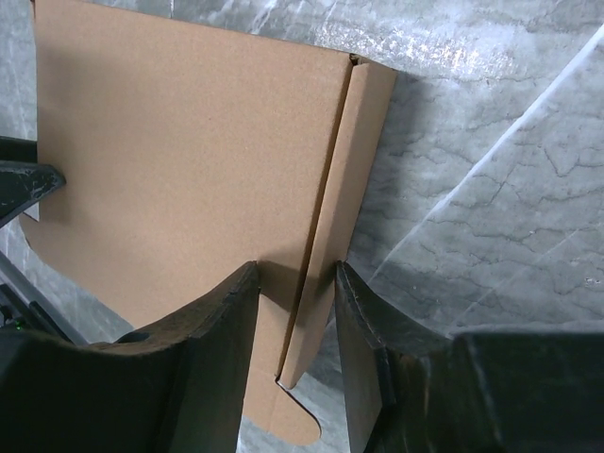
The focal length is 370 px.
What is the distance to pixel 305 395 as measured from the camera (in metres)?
0.198

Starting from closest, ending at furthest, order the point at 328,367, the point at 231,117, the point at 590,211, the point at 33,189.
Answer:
the point at 590,211
the point at 231,117
the point at 328,367
the point at 33,189

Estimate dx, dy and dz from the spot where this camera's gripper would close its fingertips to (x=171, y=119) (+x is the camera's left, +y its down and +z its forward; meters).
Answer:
(0.052, -0.062, 0.005)

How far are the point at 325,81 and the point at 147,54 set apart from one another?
87mm

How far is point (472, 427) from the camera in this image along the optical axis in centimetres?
3.2

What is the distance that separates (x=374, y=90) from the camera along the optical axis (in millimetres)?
118

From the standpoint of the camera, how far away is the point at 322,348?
0.183 metres

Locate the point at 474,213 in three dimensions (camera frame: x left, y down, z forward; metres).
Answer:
(-0.057, -0.004, 0.127)

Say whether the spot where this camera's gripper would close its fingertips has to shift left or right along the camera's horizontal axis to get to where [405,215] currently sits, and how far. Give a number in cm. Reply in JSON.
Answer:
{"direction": "right", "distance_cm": 4.2}

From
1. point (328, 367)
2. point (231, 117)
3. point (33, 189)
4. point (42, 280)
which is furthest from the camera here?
point (42, 280)

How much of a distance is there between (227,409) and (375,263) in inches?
3.25

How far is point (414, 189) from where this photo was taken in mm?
137

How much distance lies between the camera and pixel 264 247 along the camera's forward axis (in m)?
0.143

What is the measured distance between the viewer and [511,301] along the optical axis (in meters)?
0.126

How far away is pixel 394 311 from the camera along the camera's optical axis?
93 millimetres

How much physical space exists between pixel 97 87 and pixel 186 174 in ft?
0.231

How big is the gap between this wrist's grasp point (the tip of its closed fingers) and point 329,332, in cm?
4.6

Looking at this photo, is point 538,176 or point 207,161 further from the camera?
point 207,161

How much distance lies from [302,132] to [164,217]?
8.6 centimetres

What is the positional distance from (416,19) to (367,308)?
0.318ft

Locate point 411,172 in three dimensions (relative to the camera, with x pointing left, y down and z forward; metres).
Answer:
(-0.038, -0.019, 0.137)

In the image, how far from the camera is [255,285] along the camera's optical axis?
137 mm

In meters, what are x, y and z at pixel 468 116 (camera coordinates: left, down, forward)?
(-0.052, -0.035, 0.121)

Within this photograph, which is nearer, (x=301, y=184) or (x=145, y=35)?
(x=301, y=184)

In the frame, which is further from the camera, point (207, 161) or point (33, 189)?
point (33, 189)

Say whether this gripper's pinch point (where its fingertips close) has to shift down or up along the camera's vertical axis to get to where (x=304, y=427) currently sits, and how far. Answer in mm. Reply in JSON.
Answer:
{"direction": "down", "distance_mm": 68}

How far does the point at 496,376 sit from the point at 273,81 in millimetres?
115
